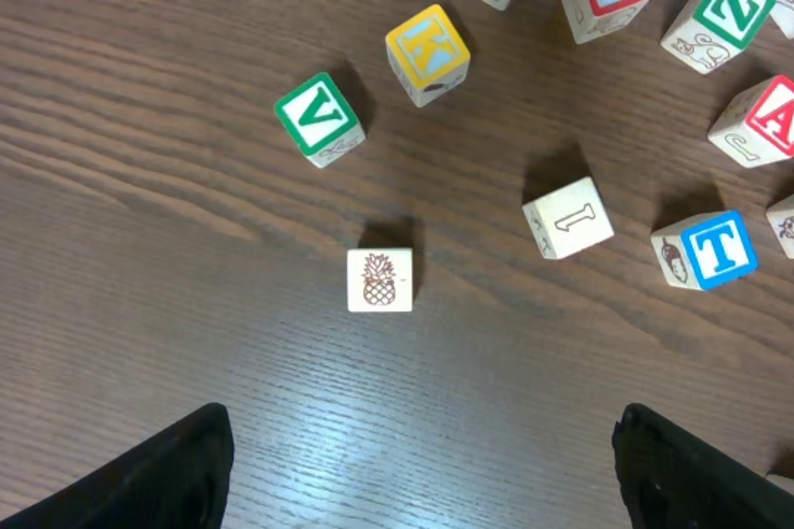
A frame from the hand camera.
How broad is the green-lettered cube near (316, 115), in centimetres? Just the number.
3.0
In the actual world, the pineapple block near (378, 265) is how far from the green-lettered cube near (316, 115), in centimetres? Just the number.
7.5
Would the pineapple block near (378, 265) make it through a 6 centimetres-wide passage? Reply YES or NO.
YES
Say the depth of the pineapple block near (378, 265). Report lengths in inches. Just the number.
8.8
